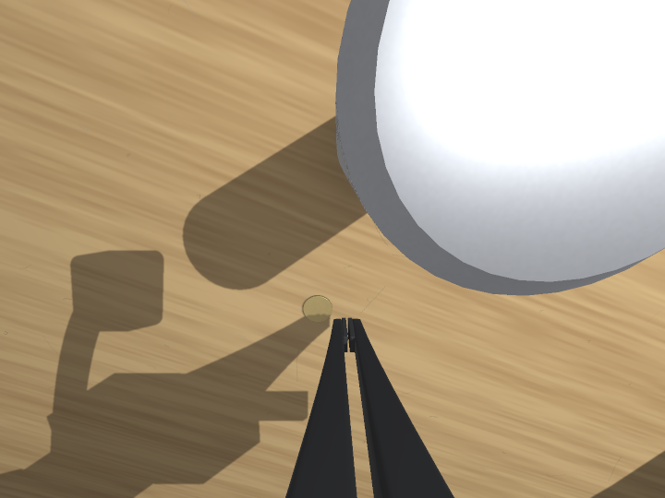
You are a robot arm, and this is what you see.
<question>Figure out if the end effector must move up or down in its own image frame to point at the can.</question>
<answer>Should be up.</answer>
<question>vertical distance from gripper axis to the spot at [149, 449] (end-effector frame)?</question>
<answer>That's 13.5 centimetres down, gripper frame.</answer>
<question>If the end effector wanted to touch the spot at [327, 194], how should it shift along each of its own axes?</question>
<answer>It's 1.1 centimetres to the left, 7.1 centimetres up and 2.5 centimetres forward.</answer>
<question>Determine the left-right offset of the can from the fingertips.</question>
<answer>Should be 1.0 centimetres to the right.</answer>
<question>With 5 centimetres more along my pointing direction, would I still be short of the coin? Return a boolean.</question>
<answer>false</answer>
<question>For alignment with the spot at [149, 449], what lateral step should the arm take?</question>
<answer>15.8 centimetres to the left, roughly.</answer>
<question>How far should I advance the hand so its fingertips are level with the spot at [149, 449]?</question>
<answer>Roughly 3.7 centimetres.</answer>
